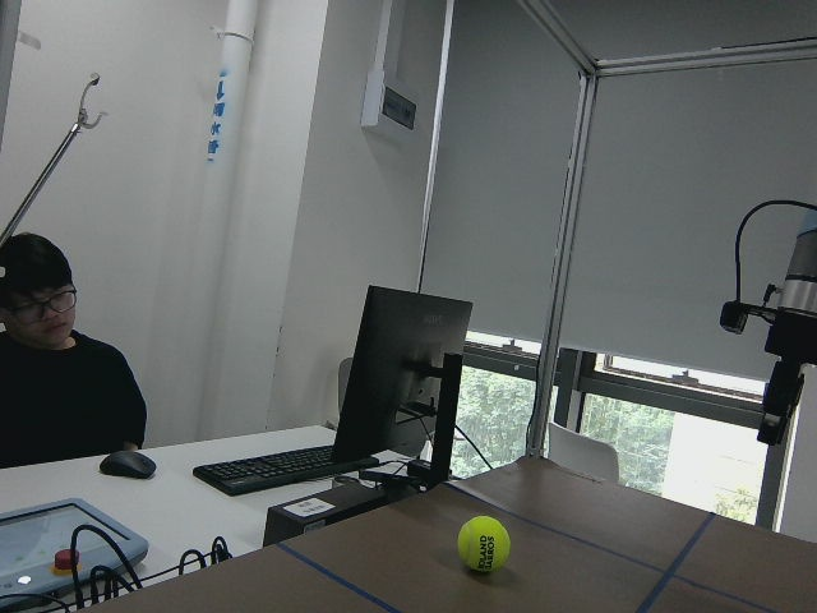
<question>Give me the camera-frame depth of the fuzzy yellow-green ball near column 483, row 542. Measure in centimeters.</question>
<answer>approximately 75.9 cm</answer>
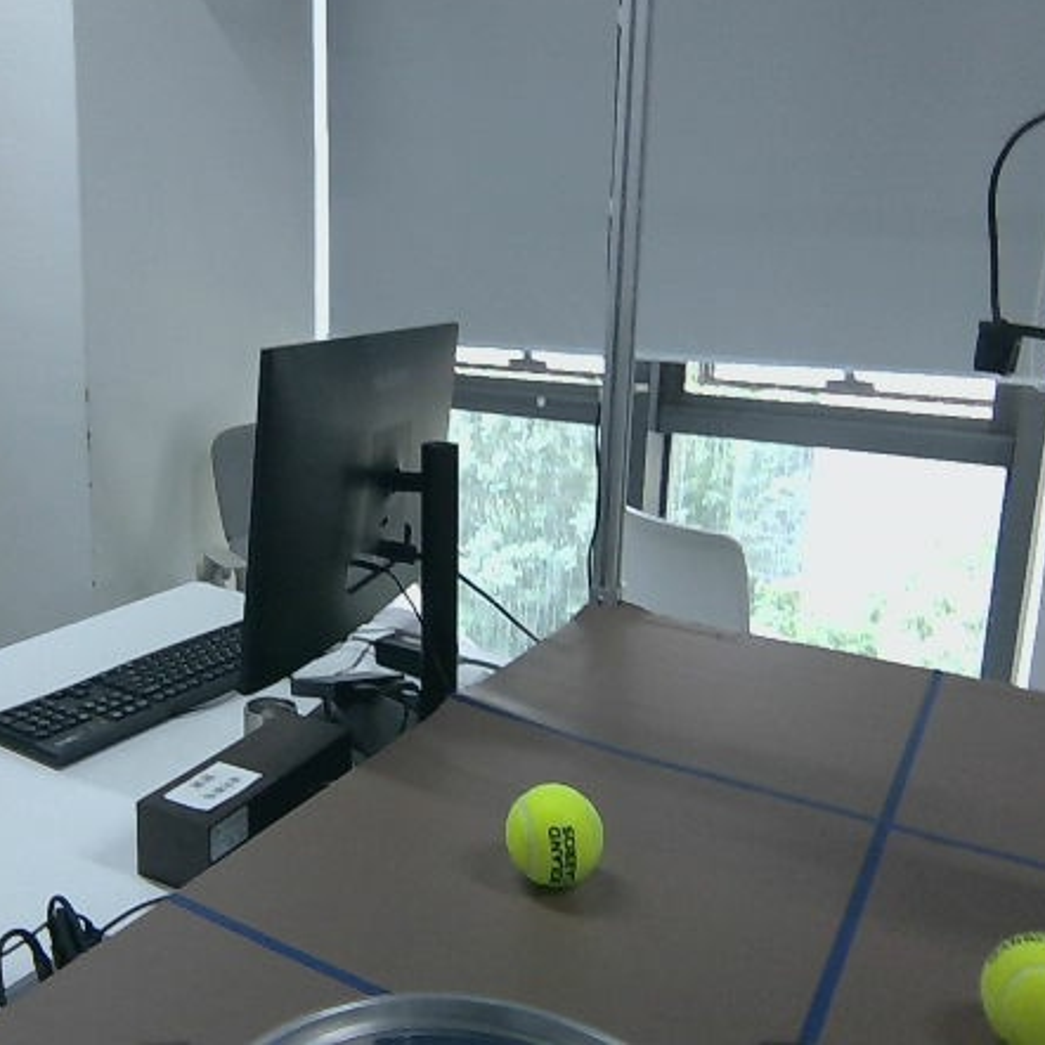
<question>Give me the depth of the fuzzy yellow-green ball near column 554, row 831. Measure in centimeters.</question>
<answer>approximately 75.3 cm</answer>
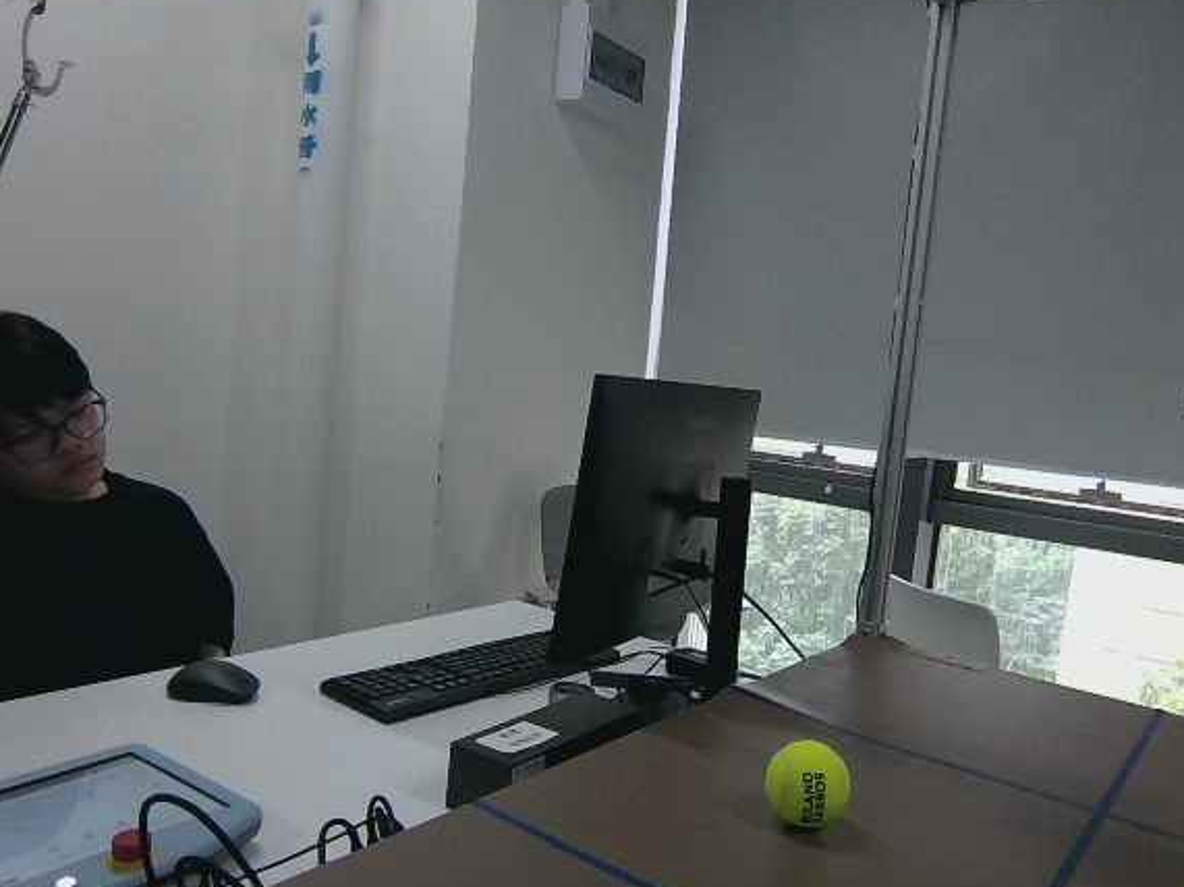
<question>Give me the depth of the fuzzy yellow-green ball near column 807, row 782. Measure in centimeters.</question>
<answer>approximately 76.8 cm</answer>
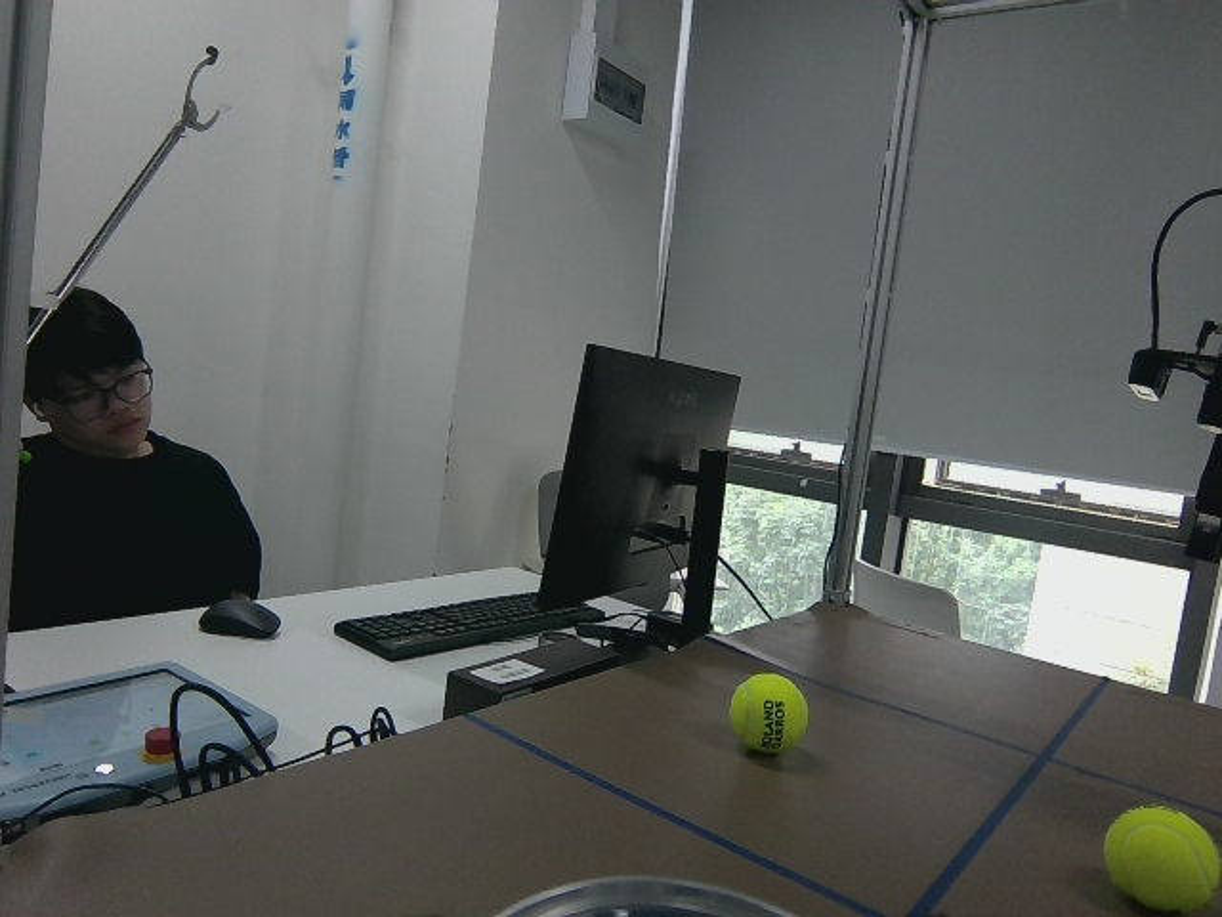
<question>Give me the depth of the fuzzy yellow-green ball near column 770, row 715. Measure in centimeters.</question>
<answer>approximately 77.1 cm</answer>
